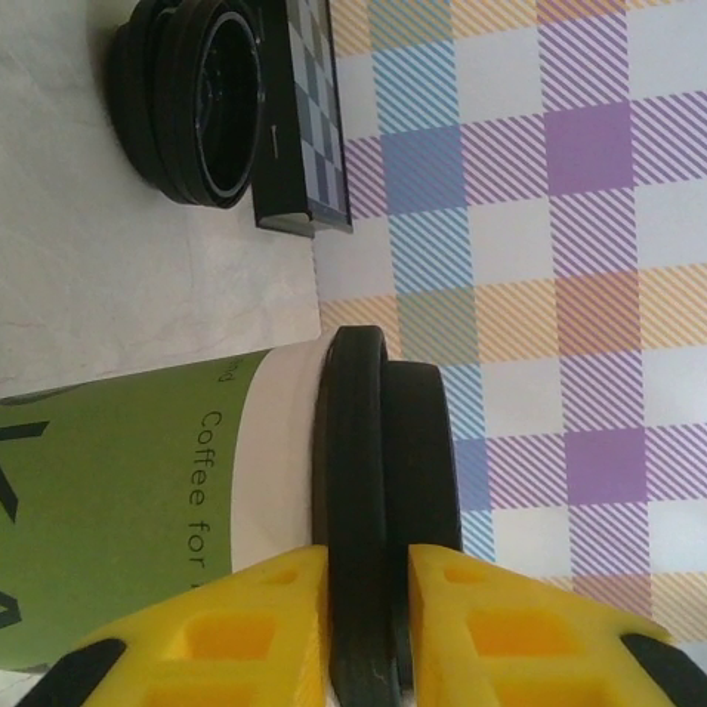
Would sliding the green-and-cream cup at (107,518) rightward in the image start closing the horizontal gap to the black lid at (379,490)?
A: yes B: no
A: yes
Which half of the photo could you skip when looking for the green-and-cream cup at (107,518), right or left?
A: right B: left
A: right
